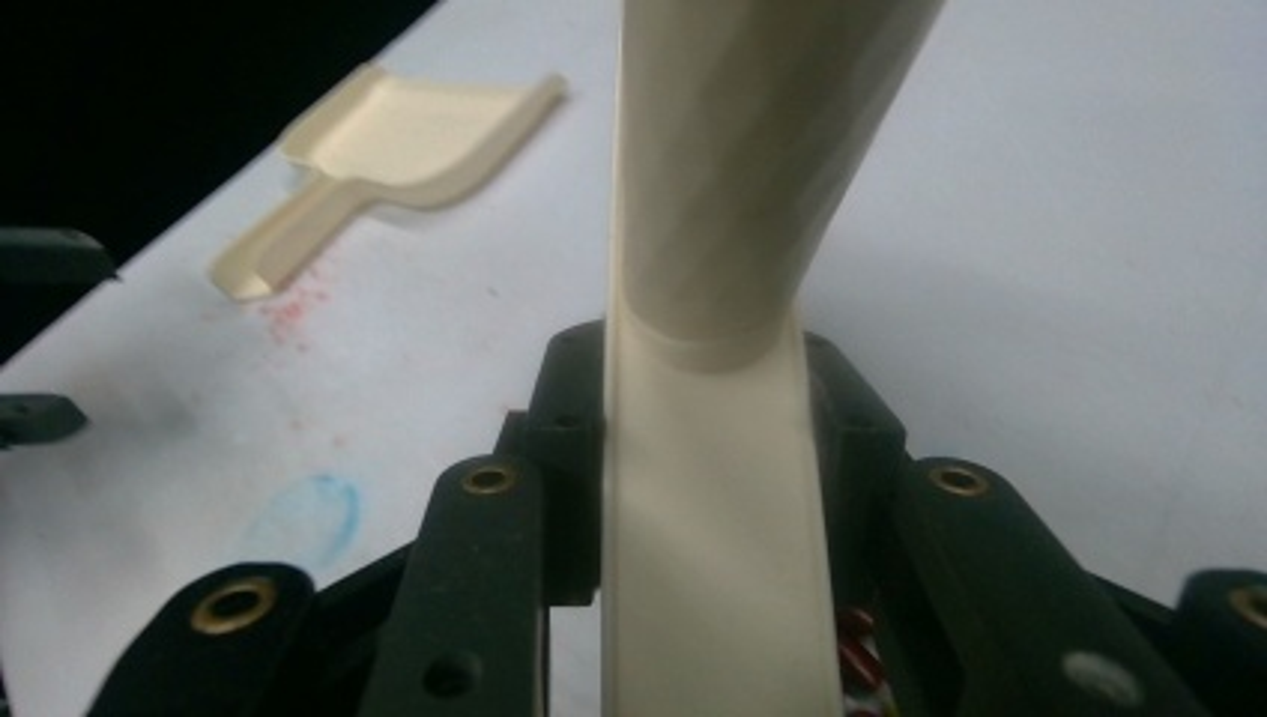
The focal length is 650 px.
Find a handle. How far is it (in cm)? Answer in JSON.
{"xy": [276, 249], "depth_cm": 32.3}
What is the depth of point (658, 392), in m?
0.09
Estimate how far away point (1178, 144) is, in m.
0.20
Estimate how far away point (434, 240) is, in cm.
30.9
